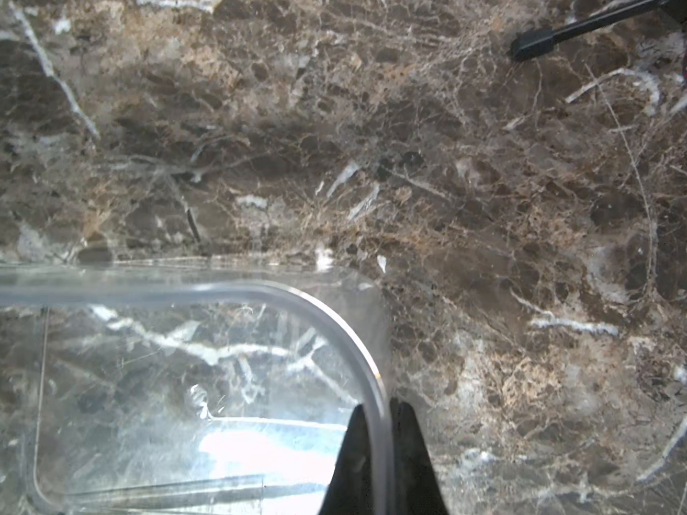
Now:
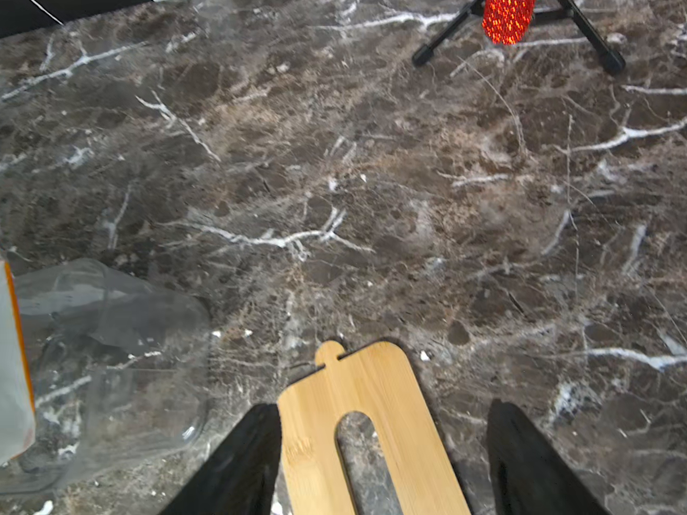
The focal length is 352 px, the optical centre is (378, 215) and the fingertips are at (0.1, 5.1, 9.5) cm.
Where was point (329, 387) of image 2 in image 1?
out of view
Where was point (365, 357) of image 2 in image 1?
out of view
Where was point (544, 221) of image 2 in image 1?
[652, 425]
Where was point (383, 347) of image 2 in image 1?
out of view
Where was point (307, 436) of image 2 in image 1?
out of view
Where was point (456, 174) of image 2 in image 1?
[539, 304]
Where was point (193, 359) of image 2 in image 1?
out of view
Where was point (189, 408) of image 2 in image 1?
out of view
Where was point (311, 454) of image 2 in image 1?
out of view
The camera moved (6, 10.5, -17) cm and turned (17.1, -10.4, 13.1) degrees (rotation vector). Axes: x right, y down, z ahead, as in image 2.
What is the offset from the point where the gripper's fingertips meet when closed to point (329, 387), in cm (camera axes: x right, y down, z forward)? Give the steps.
In image 1: out of view, so can't triangulate
Depth ≈ 26.6 cm
Right of the camera ≈ -3.6 cm
Down from the camera ≈ 12.1 cm
Offset = (right, down, depth) - fingertips = (-3.6, 12.1, 26.6) - (0.1, 5.1, 9.5) = (-3.7, 7.0, 17.1) cm
Between the fingers? no
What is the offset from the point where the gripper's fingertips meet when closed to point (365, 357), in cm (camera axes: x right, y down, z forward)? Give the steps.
In image 1: out of view, so can't triangulate
Depth ≈ 27.0 cm
Right of the camera ≈ -0.9 cm
Down from the camera ≈ 10.2 cm
Offset = (right, down, depth) - fingertips = (-0.9, 10.2, 27.0) - (0.1, 5.1, 9.5) = (-1.0, 5.1, 17.5) cm
Between the fingers? no
